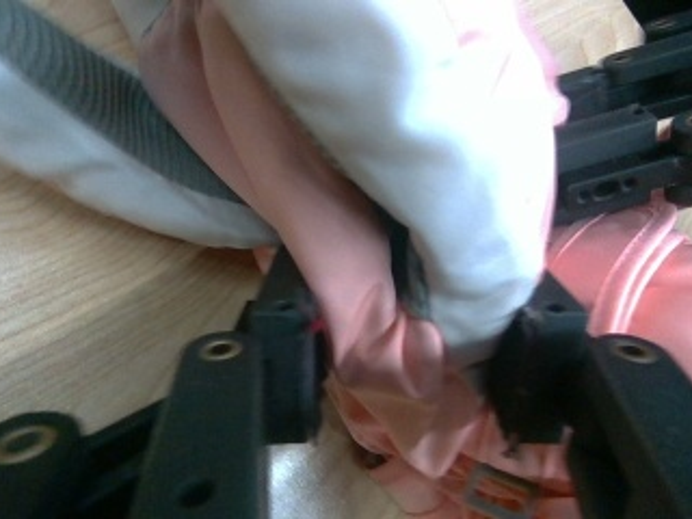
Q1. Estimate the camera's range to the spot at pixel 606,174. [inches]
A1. 4.1 in

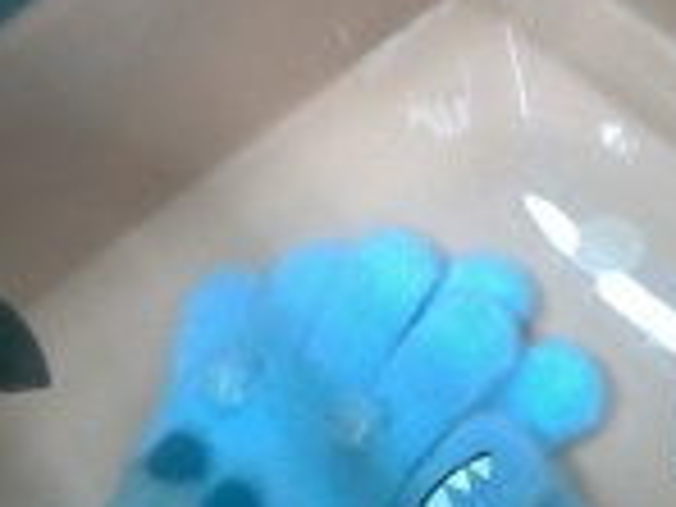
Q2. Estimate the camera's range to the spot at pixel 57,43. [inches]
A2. 8.4 in

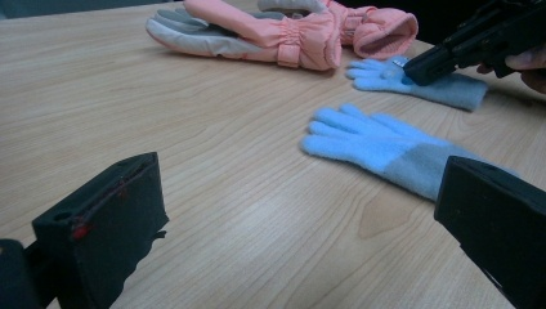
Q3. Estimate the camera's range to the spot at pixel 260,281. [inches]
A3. 4.9 in

